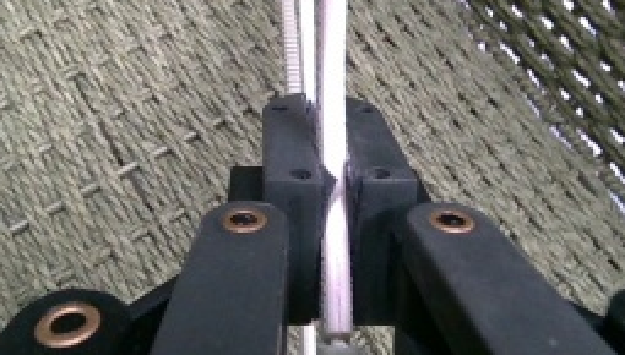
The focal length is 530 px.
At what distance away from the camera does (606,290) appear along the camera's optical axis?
0.218 meters

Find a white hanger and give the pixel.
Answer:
(334, 94)

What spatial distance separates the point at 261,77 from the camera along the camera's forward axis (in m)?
0.219

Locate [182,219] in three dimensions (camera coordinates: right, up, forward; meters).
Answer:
(-0.047, -0.015, 0.192)

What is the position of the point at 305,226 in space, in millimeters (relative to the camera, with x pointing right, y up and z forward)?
(-1, -8, 85)

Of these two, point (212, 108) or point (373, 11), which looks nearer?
point (212, 108)

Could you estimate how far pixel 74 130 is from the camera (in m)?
0.194

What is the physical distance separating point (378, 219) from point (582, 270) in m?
0.166

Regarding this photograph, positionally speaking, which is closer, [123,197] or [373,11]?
[123,197]

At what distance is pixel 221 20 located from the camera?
0.224m

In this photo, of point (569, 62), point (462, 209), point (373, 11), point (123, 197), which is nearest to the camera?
point (462, 209)

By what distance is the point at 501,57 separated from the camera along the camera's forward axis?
24.6 cm

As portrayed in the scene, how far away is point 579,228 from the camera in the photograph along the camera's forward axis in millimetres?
225

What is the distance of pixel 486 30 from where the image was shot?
0.811 feet

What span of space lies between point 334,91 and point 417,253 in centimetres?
3.2

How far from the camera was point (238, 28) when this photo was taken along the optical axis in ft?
0.736

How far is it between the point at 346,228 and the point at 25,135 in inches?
5.94

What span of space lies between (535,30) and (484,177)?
0.067 metres
